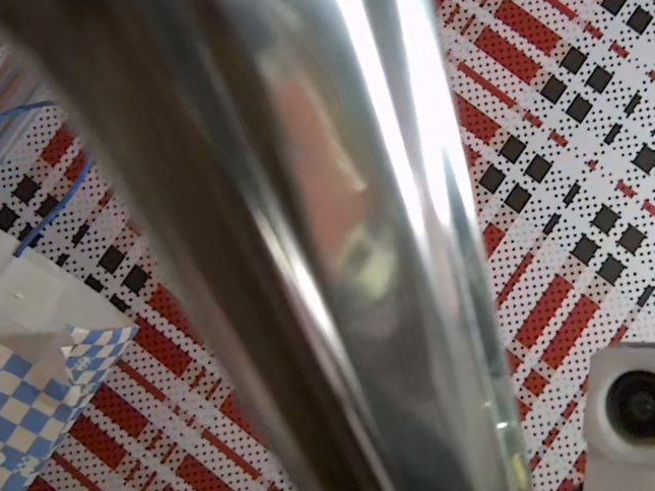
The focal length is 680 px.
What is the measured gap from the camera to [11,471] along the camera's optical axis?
0.44 m

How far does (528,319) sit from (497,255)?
0.209 ft

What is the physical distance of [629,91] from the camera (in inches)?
23.95

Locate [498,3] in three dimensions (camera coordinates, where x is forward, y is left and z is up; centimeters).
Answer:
(64.6, -17.0, 22.2)

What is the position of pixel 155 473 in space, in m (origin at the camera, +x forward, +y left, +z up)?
(0.704, 0.151, -0.200)

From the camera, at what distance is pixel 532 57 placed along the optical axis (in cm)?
63.4

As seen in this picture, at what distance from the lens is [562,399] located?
2.001 ft

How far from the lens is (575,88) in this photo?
62.1 centimetres

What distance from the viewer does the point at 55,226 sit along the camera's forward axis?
74.6 centimetres

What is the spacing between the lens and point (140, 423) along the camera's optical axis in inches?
27.98

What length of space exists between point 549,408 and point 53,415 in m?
0.40

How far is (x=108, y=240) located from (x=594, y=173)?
0.48 m

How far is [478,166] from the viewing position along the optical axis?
0.64 meters

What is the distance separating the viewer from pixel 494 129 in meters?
0.64

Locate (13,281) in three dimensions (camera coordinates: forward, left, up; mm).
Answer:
(573, 222, -24)
